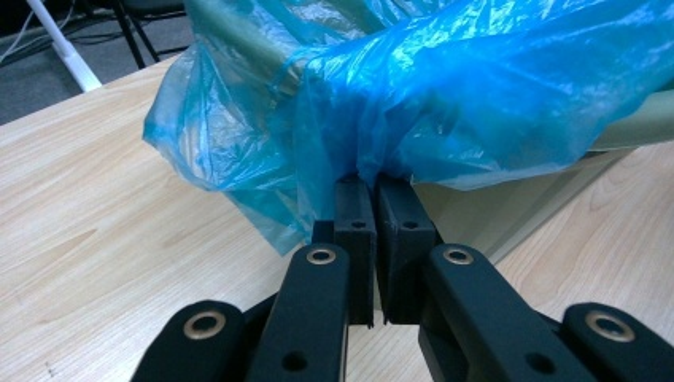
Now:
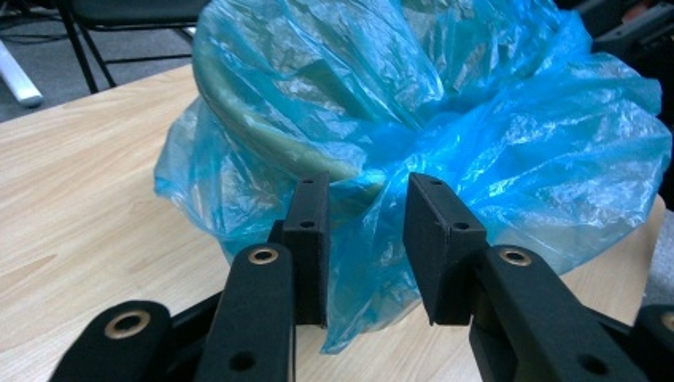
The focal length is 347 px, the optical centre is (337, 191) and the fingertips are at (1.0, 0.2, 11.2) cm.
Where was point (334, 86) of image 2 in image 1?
[359, 11]
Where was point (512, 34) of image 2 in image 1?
out of view
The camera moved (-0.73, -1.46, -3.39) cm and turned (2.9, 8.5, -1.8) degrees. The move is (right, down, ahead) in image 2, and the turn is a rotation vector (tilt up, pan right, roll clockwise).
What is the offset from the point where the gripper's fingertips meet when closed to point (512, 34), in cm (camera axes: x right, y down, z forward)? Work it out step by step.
Match in image 1: out of view, so can't triangulate
Estimated depth ≈ 19.9 cm
Right of the camera ≈ 10.2 cm
Down from the camera ≈ -9.1 cm
From the fingertips = (right, down, depth) - fingertips = (10.2, -9.1, 19.9) - (1.0, 0.2, 11.2) = (9.2, -9.3, 8.7) cm
Between the fingers? no
